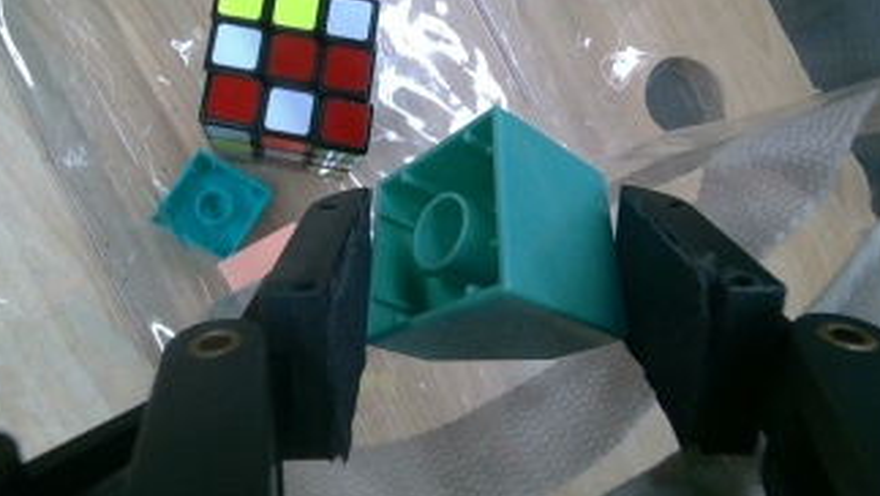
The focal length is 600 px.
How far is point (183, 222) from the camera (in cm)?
23.4
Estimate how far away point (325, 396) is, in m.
0.07
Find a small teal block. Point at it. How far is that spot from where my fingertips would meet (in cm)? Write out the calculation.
Where the fingertips would meet: at (493, 225), depth ≈ 11.2 cm
Small teal block: at (211, 203), depth ≈ 23.6 cm
Ahead = object depth − fingertip depth = 23.6 − 11.2 = 12.4 cm
Right of the fingertips ≈ -10.3 cm
Down from the fingertips ≈ -0.2 cm
Total distance = √(ahead² + right² + down²) = √(12.4² + (-10.3)² + (-0.2)²) = 16.1 cm
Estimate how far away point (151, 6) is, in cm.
24.7
